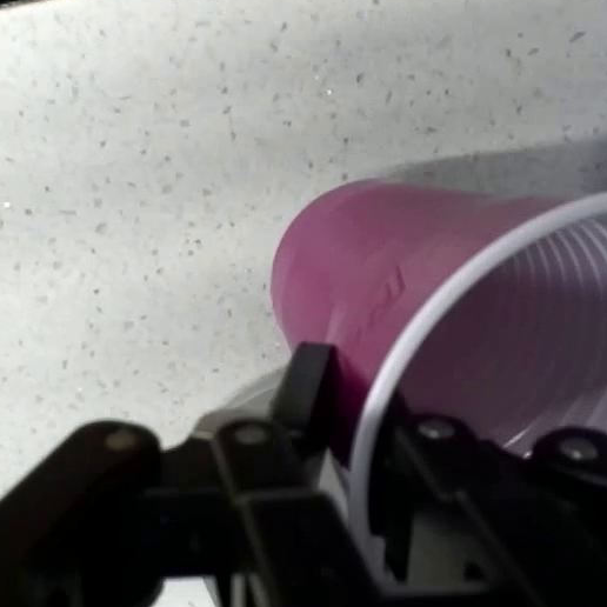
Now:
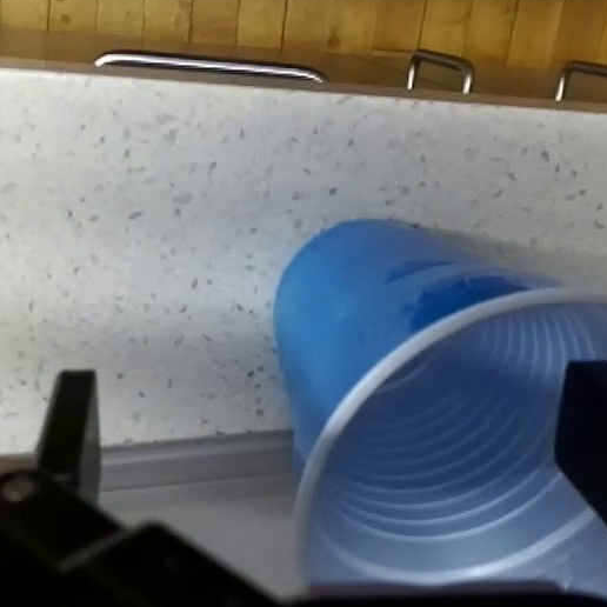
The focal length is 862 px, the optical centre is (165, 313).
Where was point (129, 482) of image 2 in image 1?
hidden
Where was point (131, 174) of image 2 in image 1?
out of view
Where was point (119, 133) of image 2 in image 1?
out of view
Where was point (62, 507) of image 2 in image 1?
on the gripper
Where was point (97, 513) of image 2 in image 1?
on the gripper
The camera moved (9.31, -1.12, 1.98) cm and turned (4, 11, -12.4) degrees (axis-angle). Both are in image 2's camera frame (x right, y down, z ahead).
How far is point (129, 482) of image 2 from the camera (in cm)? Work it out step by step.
Match in image 1: hidden, so can't triangulate
Estimated depth ≈ 29.2 cm
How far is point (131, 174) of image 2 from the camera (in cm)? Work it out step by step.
Match in image 1: out of view, so can't triangulate
Estimated depth ≈ 25.7 cm
